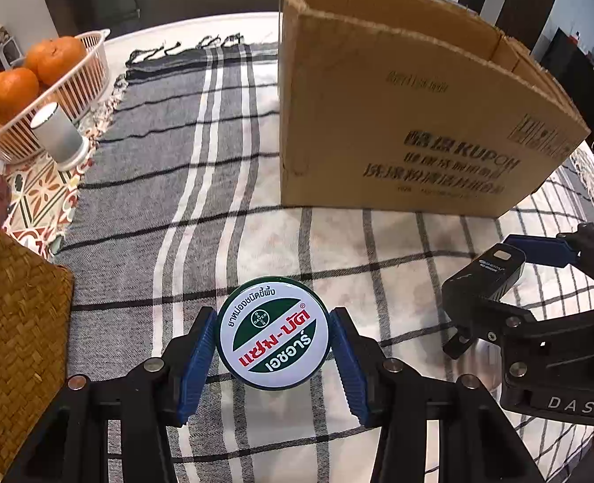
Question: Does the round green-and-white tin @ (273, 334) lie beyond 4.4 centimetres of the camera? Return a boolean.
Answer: true

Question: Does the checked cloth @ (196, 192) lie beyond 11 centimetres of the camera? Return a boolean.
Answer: true

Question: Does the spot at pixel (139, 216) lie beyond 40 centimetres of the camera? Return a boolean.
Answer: false

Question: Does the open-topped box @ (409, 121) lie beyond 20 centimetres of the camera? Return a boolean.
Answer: false

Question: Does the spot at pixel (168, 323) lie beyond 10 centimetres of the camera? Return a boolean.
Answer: true

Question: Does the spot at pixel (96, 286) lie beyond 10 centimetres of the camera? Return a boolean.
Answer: true

